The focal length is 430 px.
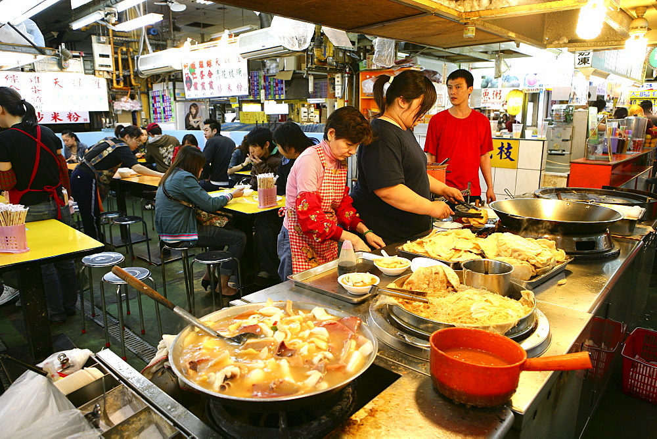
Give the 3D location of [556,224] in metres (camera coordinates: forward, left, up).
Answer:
(2.28, -1.22, -0.03)

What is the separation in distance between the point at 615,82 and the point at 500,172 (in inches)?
261

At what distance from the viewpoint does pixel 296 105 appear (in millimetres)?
10109

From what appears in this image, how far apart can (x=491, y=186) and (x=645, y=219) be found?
1.40 m

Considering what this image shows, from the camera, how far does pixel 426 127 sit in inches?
348

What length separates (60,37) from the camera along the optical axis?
1273cm

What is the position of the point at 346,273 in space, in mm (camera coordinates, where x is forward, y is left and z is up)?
(1908, -81, -242)

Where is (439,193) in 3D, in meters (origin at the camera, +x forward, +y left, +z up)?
(3.26, -0.85, 0.20)

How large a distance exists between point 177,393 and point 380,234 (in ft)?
5.73

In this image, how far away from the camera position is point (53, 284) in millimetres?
4051

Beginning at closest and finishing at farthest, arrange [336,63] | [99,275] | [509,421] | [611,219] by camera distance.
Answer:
[509,421] → [611,219] → [99,275] → [336,63]

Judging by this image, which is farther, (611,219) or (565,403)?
(611,219)

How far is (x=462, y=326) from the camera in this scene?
1.27m

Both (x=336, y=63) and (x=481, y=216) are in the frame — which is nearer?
(x=481, y=216)

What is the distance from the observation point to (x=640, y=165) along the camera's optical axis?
7867mm

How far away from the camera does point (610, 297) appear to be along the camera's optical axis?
6.57ft

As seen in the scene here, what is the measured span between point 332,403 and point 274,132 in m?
3.66

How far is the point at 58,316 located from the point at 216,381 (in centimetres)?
392

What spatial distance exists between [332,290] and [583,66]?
644cm

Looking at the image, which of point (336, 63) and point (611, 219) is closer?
point (611, 219)

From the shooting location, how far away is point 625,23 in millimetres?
3271

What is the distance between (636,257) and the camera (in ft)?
8.87

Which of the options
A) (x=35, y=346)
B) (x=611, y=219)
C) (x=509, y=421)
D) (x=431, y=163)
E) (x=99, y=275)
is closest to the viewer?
(x=509, y=421)
